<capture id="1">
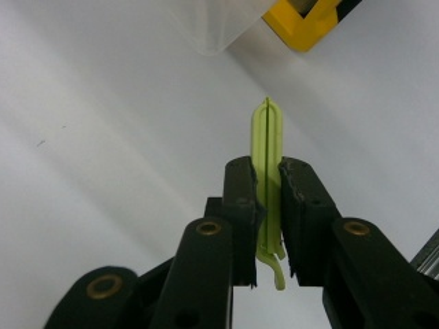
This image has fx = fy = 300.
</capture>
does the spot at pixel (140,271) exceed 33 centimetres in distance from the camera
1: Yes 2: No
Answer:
2
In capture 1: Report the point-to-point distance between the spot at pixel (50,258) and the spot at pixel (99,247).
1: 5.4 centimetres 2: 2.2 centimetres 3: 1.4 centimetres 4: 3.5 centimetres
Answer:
4
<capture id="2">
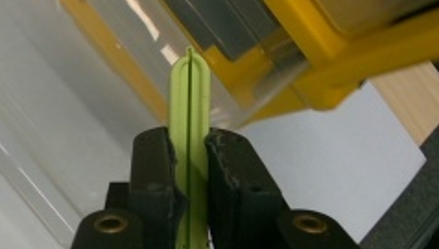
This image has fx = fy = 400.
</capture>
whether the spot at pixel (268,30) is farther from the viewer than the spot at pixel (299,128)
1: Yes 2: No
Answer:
2
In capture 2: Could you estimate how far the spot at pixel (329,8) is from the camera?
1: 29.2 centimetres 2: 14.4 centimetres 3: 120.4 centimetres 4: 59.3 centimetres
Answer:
2
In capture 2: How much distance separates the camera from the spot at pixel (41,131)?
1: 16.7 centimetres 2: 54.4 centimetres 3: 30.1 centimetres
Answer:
3
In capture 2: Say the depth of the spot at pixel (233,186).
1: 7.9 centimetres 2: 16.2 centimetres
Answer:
1
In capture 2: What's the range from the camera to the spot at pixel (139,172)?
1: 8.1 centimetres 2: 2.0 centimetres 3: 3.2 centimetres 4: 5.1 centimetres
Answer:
1
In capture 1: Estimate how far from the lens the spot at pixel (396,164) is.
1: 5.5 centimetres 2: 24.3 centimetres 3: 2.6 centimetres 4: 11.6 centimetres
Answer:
2
